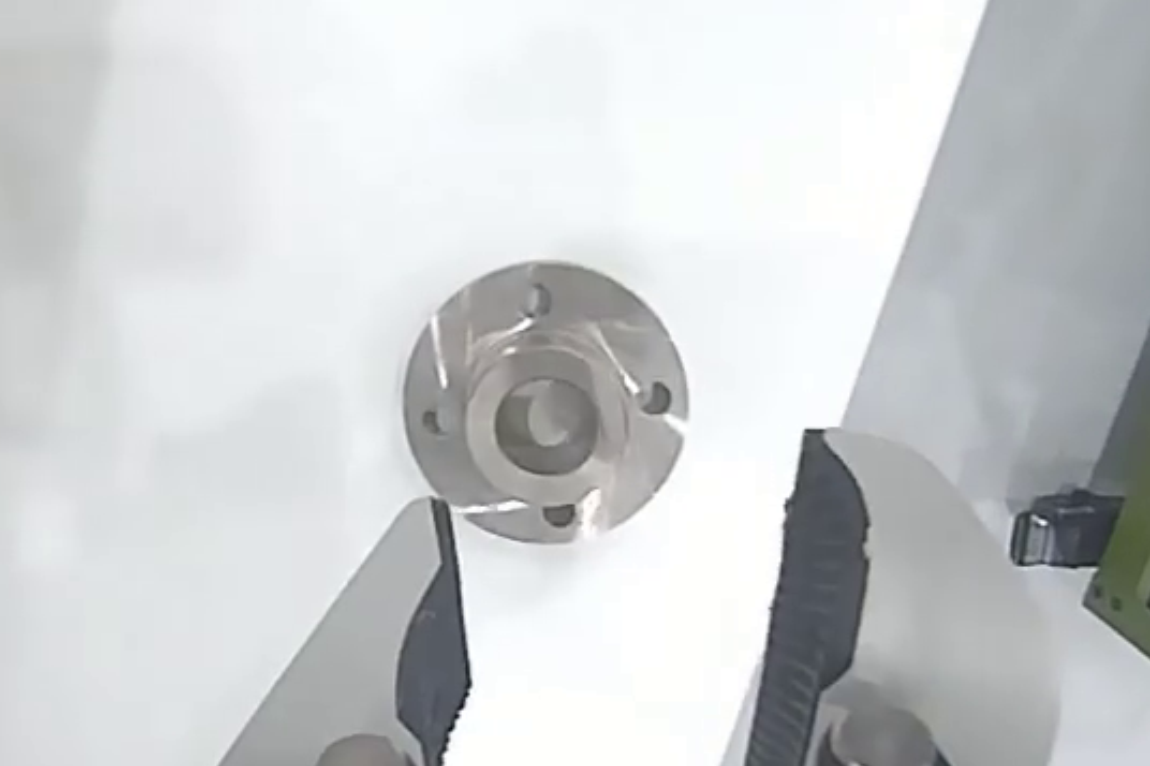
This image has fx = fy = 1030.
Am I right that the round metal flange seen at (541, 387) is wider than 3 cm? yes
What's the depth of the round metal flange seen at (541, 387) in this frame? I'd estimate 0.196 m.
